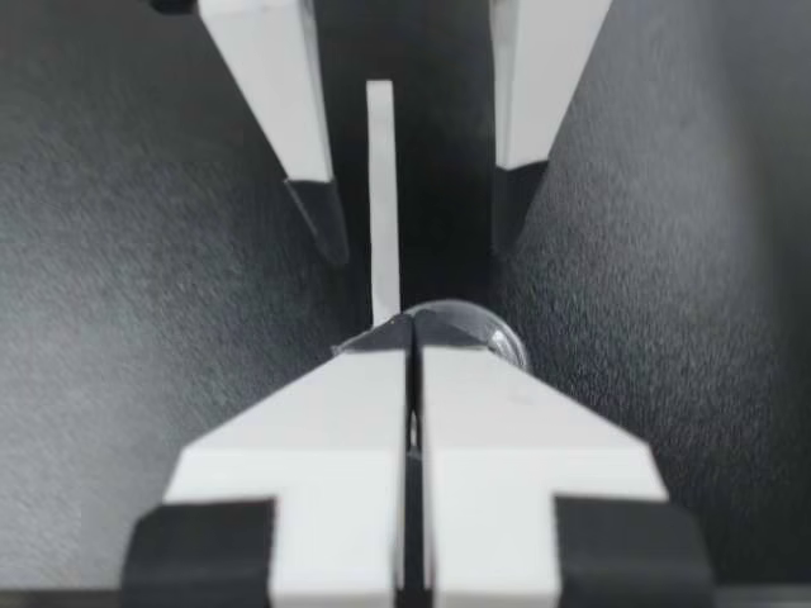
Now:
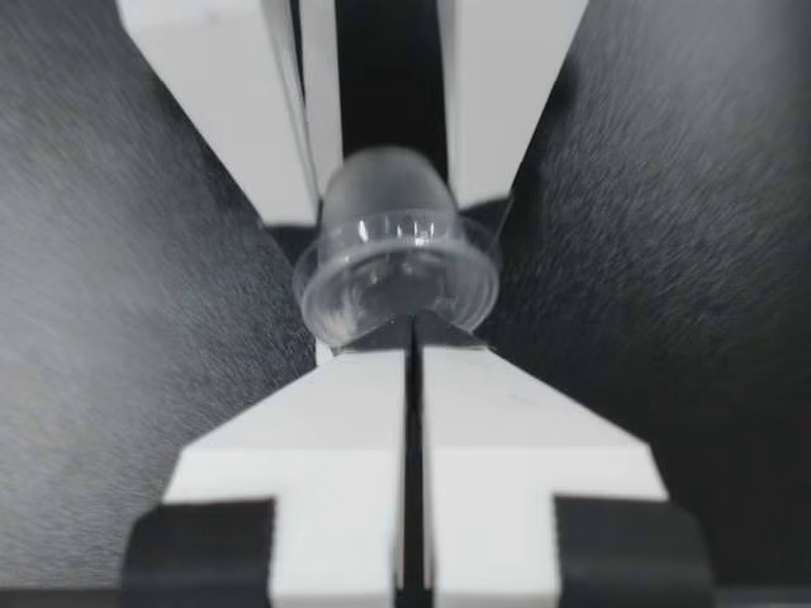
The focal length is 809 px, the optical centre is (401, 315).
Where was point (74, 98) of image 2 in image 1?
[190, 224]
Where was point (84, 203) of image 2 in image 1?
[194, 305]
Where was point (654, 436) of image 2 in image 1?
hidden
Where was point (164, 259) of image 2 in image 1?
[256, 351]
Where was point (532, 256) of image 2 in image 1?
[553, 358]
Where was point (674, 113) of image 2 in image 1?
[666, 249]
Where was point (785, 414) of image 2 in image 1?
[763, 493]
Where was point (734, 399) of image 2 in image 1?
[720, 479]
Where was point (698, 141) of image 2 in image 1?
[686, 271]
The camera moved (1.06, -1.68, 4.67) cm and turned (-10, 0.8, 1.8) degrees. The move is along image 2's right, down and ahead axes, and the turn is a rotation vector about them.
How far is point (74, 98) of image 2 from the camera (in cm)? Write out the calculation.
Same point in image 1: (190, 224)
Lens distortion: small
Without the rotation = (190, 224) rotated by (10, -0.8, -1.8) degrees = (165, 83)
Disparity in x = 165 − 74 = 91 px
Pixels from centre = 165 − 401 = -236 px
Depth = (focal length × move right − pixels from centre × move ahead) / disparity = (809 × 1.06 − (-236) × 4.67) / 91 = (857.54 − (-1102.12)) / 91 = 1959.66 / 91 = 21.5 cm
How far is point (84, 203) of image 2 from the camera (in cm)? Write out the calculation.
Same point in image 1: (194, 305)
Lens distortion: small
Without the rotation = (194, 305) rotated by (10, -0.8, -1.8) degrees = (176, 169)
Disparity in x = 176 − 84 = 92 px
Pixels from centre = 176 − 401 = -225 px
Depth = (focal length × move right − pixels from centre × move ahead) / disparity = (809 × 1.06 − (-225) × 4.67) / 92 = (857.54 − (-1050.75)) / 92 = 1908.29 / 92 = 20.7 cm
